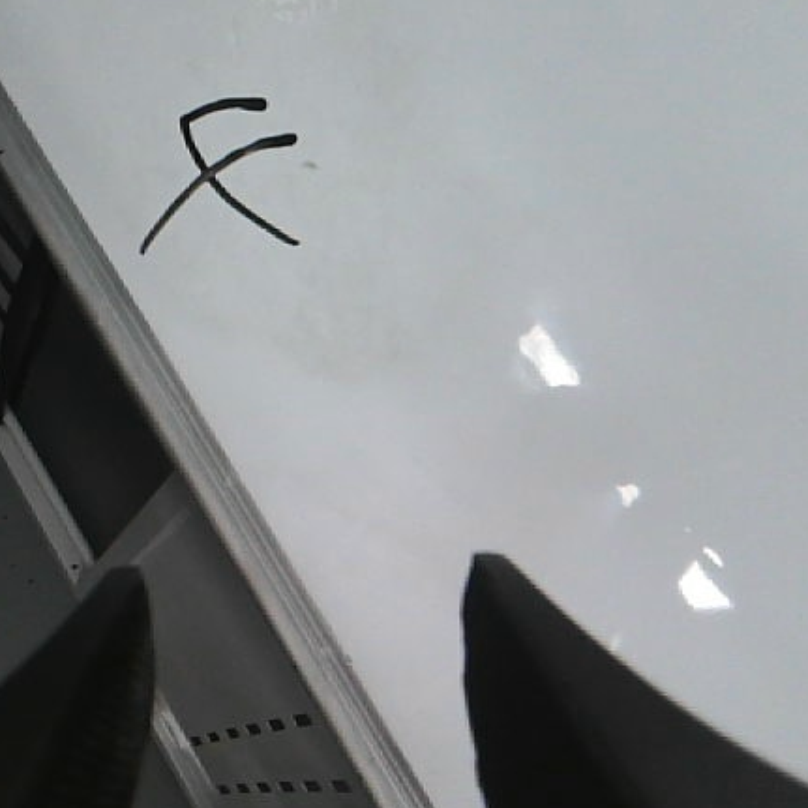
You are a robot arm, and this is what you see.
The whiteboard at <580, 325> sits 214 millimetres from the gripper's fingertips.
